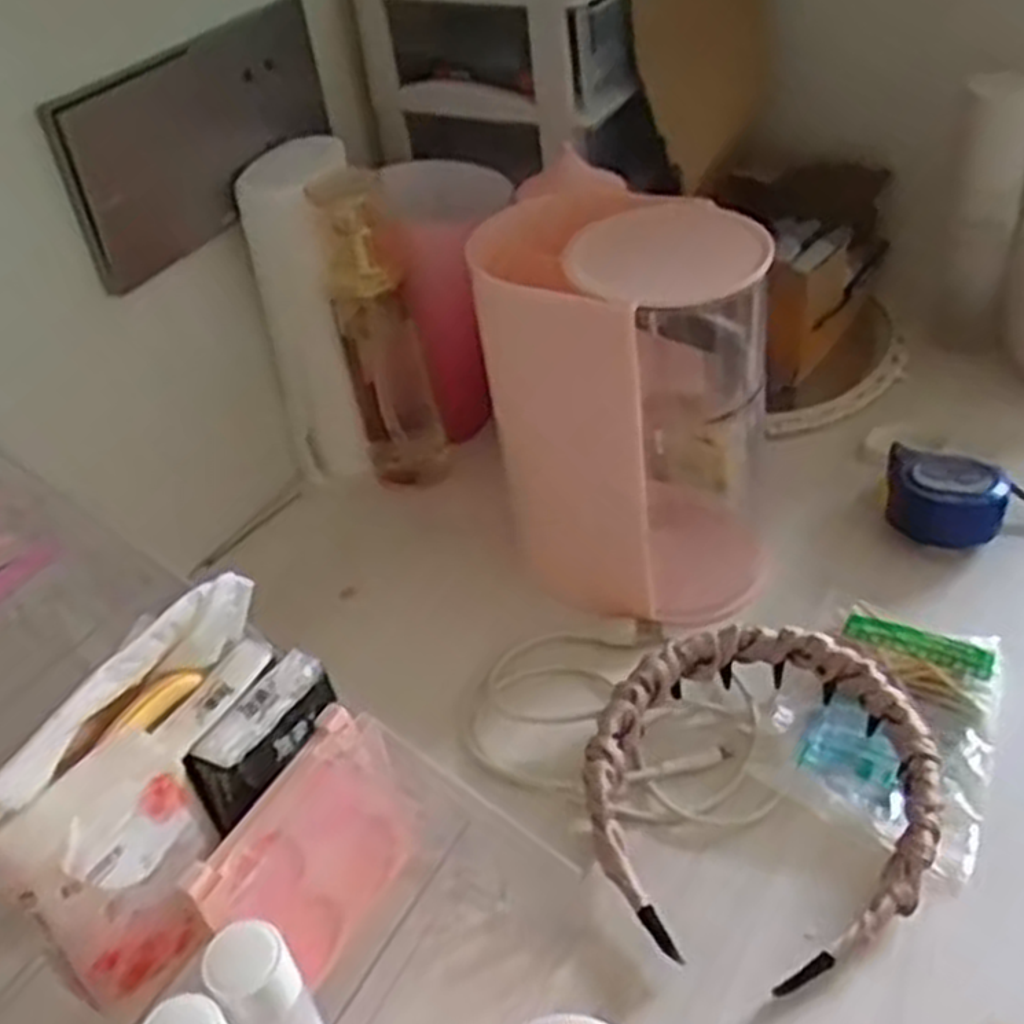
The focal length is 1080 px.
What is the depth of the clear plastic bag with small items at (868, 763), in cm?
46.4
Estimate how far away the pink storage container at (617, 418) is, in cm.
50.5
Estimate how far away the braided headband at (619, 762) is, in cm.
42.8
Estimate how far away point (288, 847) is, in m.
0.35
